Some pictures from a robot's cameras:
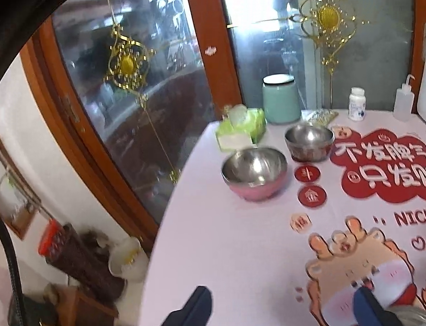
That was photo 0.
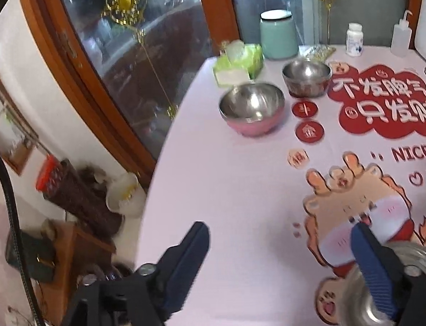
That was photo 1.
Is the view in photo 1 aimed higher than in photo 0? no
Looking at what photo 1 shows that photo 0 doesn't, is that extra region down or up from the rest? down
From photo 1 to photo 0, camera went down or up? up
